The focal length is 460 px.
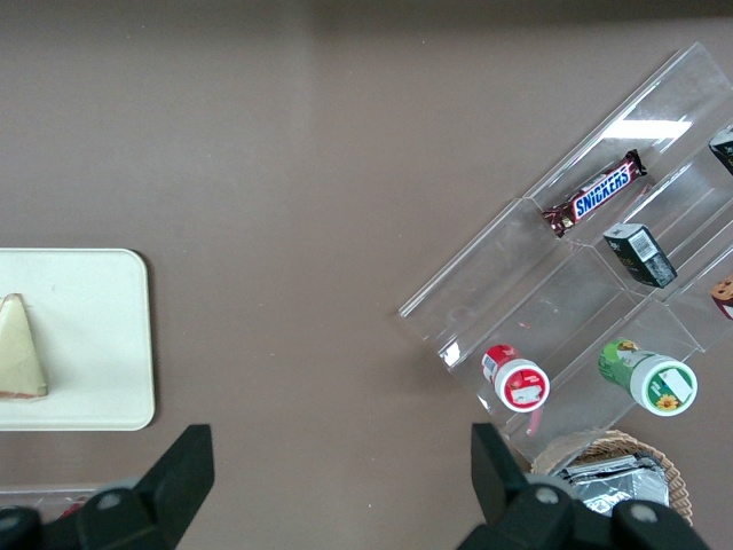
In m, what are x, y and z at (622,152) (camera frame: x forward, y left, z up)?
(0.592, -0.322, 0.154)

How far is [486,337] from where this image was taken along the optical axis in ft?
2.04

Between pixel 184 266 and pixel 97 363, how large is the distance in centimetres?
18.8

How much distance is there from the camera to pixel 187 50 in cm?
58.8

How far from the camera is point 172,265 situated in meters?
0.62

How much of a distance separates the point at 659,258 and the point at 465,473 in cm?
39.1

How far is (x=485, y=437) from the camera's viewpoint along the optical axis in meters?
0.13

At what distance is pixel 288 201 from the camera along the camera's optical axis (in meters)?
0.61

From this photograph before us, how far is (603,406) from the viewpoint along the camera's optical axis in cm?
60.9

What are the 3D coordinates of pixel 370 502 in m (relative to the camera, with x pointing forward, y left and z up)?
(0.662, 0.004, -0.335)

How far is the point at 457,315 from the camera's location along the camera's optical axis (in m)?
0.62

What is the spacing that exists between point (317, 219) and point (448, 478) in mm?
413

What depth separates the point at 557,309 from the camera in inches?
24.47

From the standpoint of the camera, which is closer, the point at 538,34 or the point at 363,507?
the point at 538,34

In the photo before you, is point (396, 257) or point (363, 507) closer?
point (396, 257)

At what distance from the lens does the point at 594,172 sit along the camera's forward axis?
1.956 ft

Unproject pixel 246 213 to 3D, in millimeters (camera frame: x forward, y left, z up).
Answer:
(612, 171, 78)

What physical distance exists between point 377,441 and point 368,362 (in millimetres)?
117

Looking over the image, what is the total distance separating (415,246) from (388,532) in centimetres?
41.9

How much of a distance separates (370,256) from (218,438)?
33.9cm

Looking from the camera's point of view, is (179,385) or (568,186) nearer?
(568,186)
